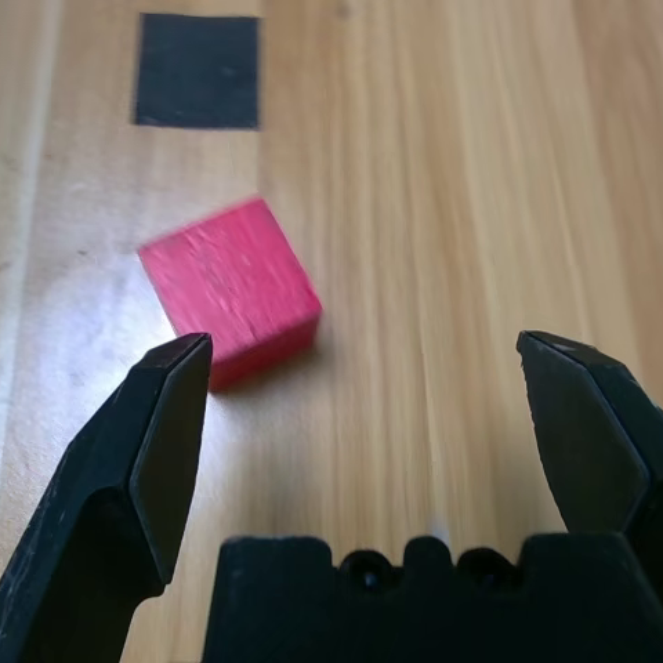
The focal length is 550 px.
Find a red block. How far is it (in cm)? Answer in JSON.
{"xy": [228, 279], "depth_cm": 14.6}
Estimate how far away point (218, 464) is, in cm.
16.7
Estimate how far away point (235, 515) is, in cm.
16.3
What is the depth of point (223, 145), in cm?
20.2
